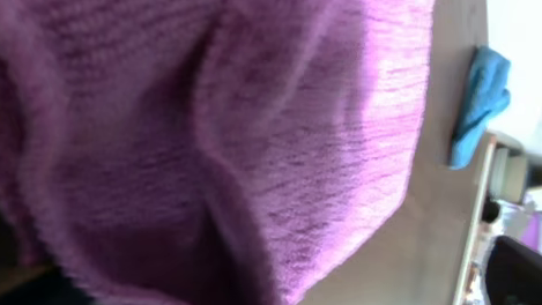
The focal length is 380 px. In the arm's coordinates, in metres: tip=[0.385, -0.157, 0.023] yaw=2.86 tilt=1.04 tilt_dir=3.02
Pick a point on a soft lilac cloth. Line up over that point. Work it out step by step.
Soft lilac cloth: at (166, 135)
Going straight down, the gripper lands at: (198, 211)
Offset right in the image ≈ -0.020 m
Offset up in the image ≈ 0.034 m
Image right, in the arm's axes = (cos(yaw), sin(yaw)) = (cos(2.86), sin(2.86)) = (-0.961, 0.278)
Image up, in the arm's axes = (-sin(yaw), cos(yaw)) = (-0.278, -0.961)
Move = offset right × image right + offset up × image up = -0.020 × (-0.961, 0.278) + 0.034 × (-0.278, -0.961) = (0.010, -0.038) m
New position = tip + move = (0.385, -0.157) + (0.010, -0.038) = (0.395, -0.195) m
Distance to move = √(0.010² + (-0.038)²) = 0.039 m
Lined up before the move (within 0.02 m)? 0.039 ≥ 0.02, so no
